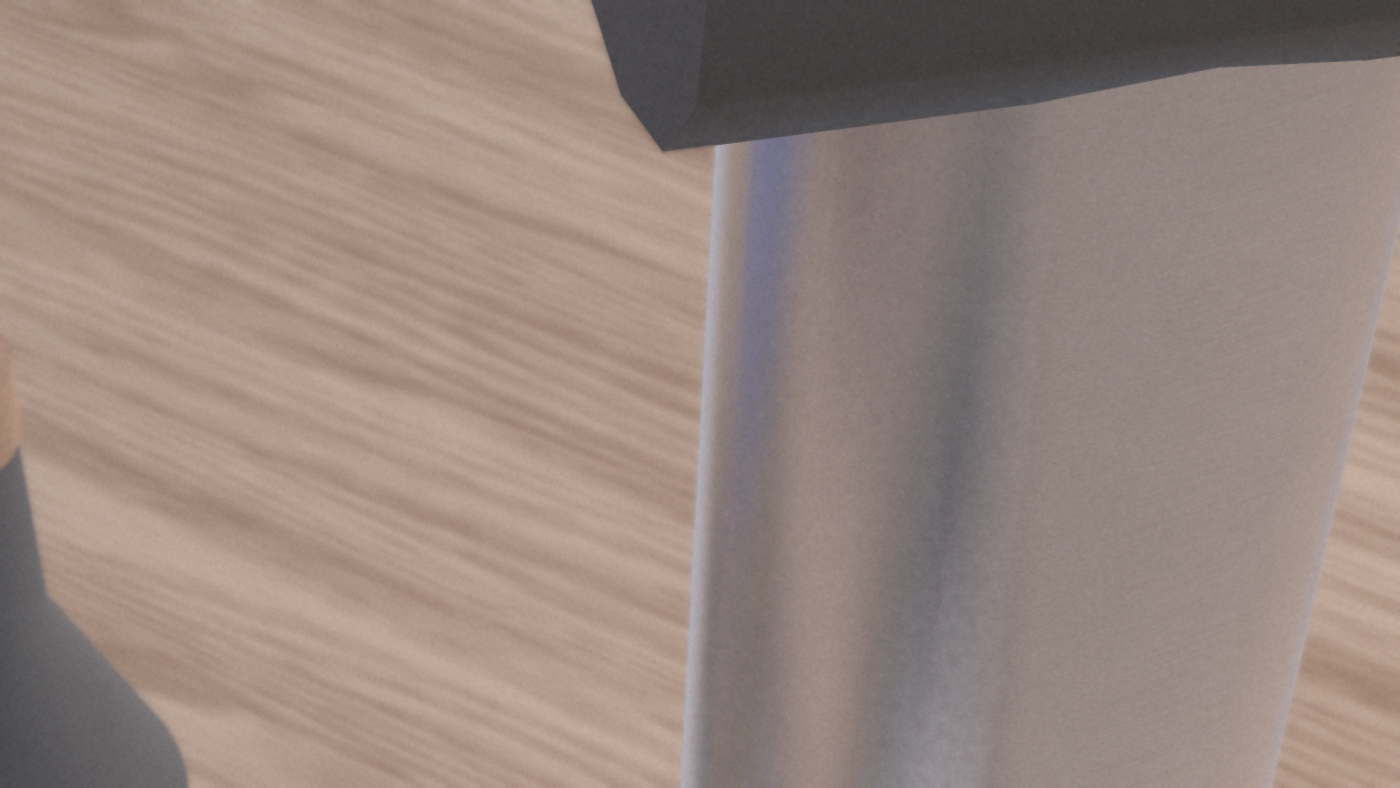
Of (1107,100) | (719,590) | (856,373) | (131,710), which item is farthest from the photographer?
(131,710)

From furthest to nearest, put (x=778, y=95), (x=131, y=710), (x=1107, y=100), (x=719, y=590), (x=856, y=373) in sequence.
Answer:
(x=131, y=710) → (x=719, y=590) → (x=856, y=373) → (x=1107, y=100) → (x=778, y=95)

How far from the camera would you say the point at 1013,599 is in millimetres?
437

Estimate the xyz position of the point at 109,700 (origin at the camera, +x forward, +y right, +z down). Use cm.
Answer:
(82.9, -11.0, 5.7)

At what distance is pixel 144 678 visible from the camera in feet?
6.75

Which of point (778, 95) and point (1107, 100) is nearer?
point (778, 95)

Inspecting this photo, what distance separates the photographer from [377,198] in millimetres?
2300

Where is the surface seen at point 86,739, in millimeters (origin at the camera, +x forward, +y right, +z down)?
(820, -113, 63)

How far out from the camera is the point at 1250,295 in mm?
408

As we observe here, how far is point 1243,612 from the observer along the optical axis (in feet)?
1.47

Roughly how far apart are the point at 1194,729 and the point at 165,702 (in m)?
1.62

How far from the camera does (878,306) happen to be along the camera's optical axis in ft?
1.36

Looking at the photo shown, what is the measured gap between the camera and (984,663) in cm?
44.5

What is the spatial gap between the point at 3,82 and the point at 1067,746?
1960 millimetres

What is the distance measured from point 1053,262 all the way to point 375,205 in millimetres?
1908

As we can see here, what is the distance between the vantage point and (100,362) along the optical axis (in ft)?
7.25

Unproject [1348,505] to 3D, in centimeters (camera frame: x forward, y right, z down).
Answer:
(214.9, 31.2, 5.4)

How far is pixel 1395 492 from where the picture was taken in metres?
2.16

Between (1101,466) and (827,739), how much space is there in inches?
2.28

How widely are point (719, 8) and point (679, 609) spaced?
174.9 centimetres

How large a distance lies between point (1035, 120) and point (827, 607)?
7.9cm

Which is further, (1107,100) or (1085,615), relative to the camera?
(1085,615)

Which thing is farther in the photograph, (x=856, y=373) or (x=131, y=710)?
(x=131, y=710)
